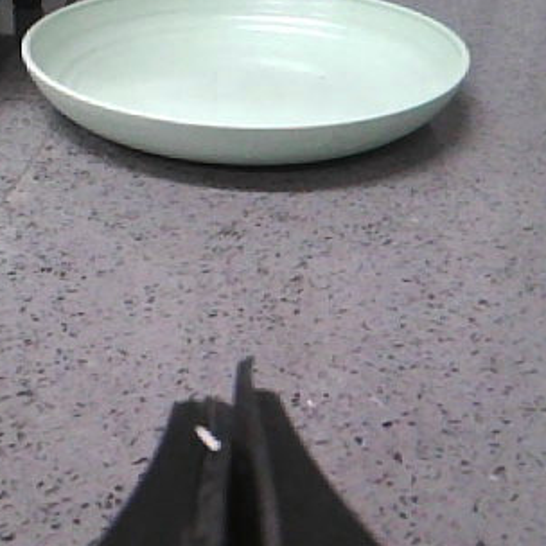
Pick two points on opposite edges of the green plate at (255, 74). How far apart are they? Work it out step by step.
Actual span ≈ 18.0 cm
Edges: (31, 74), (464, 74)
Span in the image = 464 − 31 = 433 px
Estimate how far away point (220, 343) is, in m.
0.250
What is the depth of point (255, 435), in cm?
9.9
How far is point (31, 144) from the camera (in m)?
0.364
